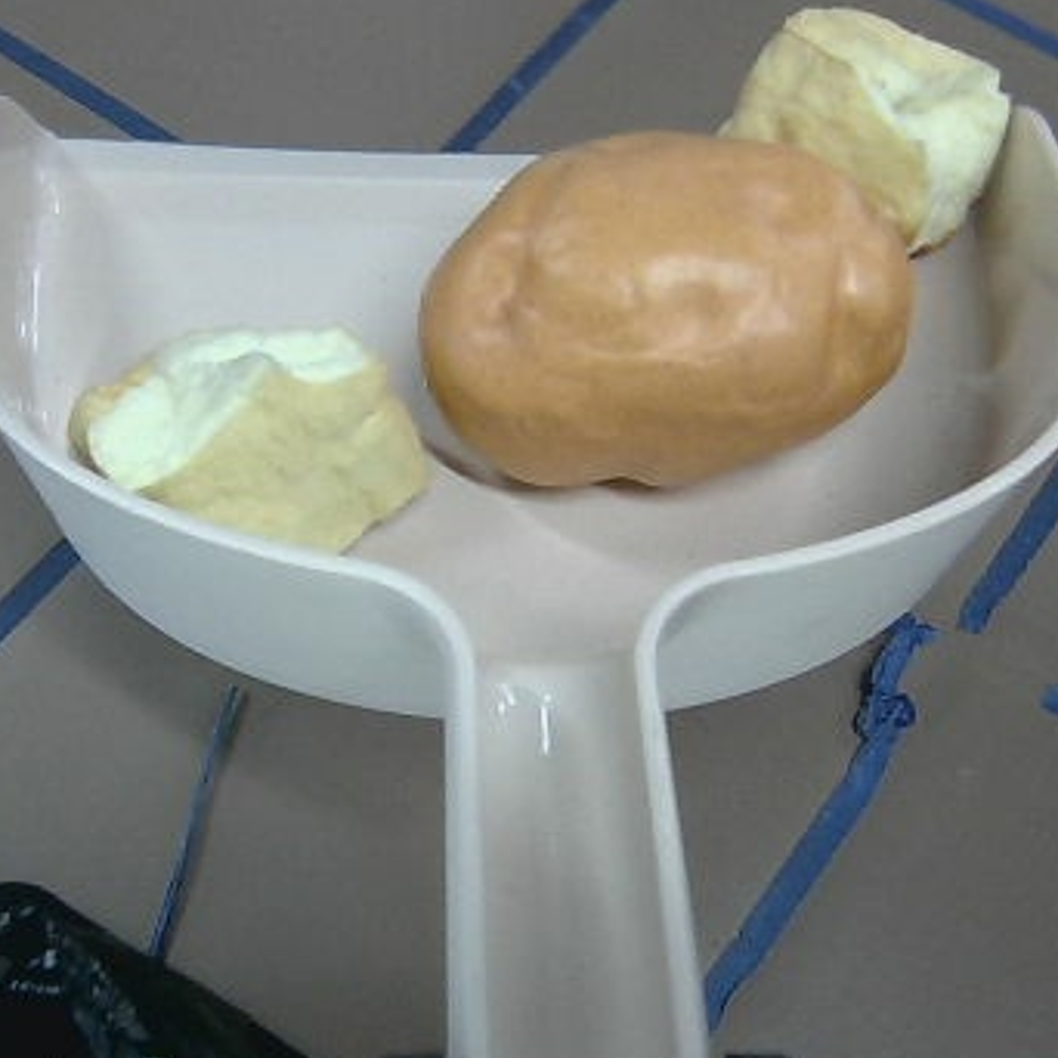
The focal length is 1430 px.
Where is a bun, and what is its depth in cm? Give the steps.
Location: (669, 307)
Endpoints: (422, 309), (911, 309)
Size in pixels = 911 - 422 = 489 px
Actual size ≈ 7.8 cm
Depth = focal length * actual size / size in pixels = 1430 * 7.8 / 489 = 22.8 cm
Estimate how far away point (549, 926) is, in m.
0.161
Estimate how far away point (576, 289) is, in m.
0.217
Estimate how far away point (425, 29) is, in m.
0.548
